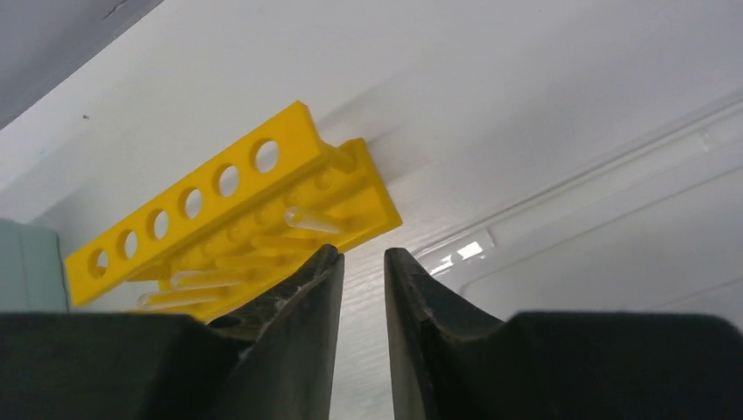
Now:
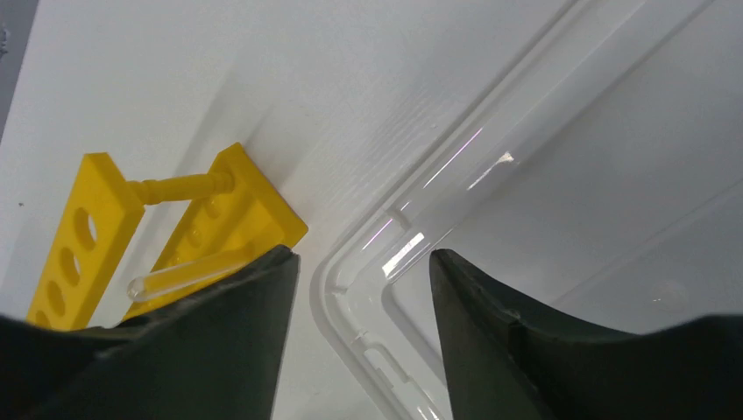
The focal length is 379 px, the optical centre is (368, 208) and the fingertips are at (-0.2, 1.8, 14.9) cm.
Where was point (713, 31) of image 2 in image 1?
out of view
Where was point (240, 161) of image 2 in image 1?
[363, 152]
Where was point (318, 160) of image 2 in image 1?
[433, 174]
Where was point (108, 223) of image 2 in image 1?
[294, 158]
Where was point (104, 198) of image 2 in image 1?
[302, 138]
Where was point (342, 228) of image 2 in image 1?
[437, 230]
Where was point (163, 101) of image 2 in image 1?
[300, 83]
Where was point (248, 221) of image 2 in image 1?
[355, 200]
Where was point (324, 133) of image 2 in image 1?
[446, 156]
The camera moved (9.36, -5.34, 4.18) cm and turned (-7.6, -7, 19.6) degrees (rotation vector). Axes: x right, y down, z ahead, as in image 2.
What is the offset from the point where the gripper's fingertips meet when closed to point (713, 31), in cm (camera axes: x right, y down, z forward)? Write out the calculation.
Match in image 1: out of view, so can't triangulate
Estimated depth ≈ 13.4 cm
Right of the camera = (x - centre x) × depth / focal length = (713 - 368) × 13.4 / 379 = 12.2 cm
Down from the camera = (y - centre y) × depth / focal length = (31 - 208) × 13.4 / 379 = -6.3 cm
From the fingertips = (right, down, depth) - fingertips = (12.2, -6.3, 13.4) - (-0.2, 1.8, 14.9) = (12.4, -8.1, -1.5) cm
Is that point where the fingertips would close? no
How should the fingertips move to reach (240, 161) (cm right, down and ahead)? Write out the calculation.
Match in image 1: (363, 152)
Lens distortion: small
With the camera's turn undone = (363, 152) rotated by (7.6, 7, -19.6) degrees = (381, 97)
Disparity in x = 381 - 240 = 141 px
Pixels from centre = 381 - 368 = 13 px
Depth = (focal length × move right - pixels from centre × move ahead) / disparity = (379 × 9.36 - 13 × 4.18) / 141 = (3547.44 - 54.34) / 141 = 3493.1 / 141 = 24.8 cm
Right of the camera = (x - centre x) × depth / focal length = (240 - 368) × 24.8 / 379 = -8.4 cm
Down from the camera = (y - centre y) × depth / focal length = (161 - 208) × 24.8 / 379 = -3.1 cm
From the fingertips = (right, down, depth) - fingertips = (-8.4, -3.1, 24.8) - (-0.2, 1.8, 14.9) = (-8.2, -4.9, 9.9) cm
Is that point where the fingertips would close? no
